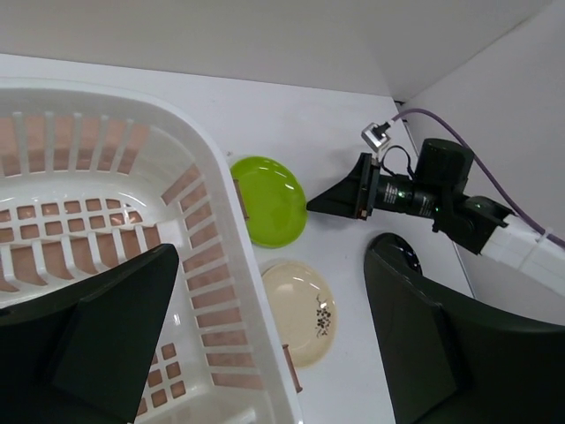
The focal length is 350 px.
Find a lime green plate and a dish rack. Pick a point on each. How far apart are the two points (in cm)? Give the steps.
Lime green plate: at (274, 198), depth ~ 56.6 cm
Dish rack: at (110, 176), depth ~ 41.2 cm
Gap in the image plane ~ 19.2 cm
Depth gap = 56.6 - 41.2 = 15.4 cm
Straight-line distance = sqrt(gap in the image plane**2 + depth gap**2) = sqrt(19.2**2 + 15.4**2) = 24.6 cm
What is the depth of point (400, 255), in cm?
68.0
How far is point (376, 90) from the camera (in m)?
0.817
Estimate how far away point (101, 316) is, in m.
0.091
